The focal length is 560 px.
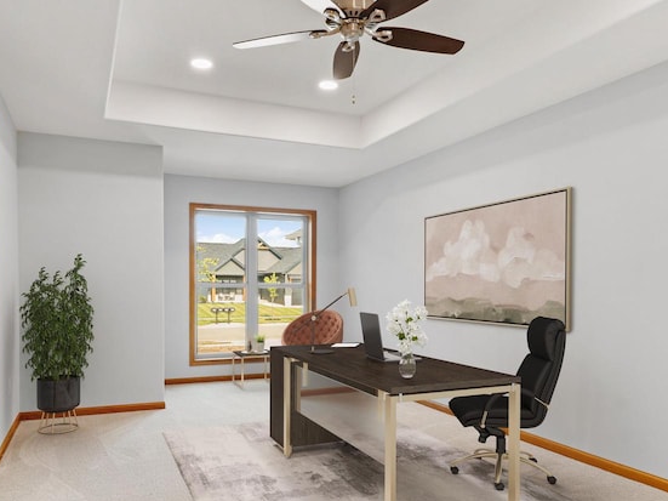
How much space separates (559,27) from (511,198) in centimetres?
163

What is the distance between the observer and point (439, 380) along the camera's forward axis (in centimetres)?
297

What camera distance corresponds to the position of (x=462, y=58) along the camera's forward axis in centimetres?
412

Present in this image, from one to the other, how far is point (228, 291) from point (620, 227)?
4.98 metres

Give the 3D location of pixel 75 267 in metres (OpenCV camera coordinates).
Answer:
(-2.35, 0.15, 5.03)

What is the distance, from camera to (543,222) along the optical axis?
4.33 m

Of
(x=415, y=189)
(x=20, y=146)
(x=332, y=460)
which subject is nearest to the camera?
(x=332, y=460)

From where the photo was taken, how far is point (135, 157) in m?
5.45

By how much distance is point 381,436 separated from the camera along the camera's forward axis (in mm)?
2882

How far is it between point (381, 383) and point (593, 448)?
1.97 meters

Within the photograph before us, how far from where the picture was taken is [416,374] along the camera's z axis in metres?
3.16

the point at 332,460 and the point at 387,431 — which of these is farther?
the point at 332,460

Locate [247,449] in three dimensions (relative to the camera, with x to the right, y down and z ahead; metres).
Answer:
(-0.65, 1.49, 4.17)

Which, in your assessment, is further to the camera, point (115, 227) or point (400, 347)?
point (115, 227)

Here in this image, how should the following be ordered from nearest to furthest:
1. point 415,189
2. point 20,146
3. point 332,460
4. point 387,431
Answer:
point 387,431, point 332,460, point 20,146, point 415,189

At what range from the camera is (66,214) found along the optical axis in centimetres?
518

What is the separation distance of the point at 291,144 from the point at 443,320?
2264 millimetres

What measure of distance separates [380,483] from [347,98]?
3.25 meters

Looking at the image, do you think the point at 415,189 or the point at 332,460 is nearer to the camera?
the point at 332,460

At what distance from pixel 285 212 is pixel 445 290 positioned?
2953mm

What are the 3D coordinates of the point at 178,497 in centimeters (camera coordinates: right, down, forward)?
(-91, 145, 326)

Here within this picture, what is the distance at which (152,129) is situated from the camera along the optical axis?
4.88m

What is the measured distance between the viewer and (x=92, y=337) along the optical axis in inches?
191
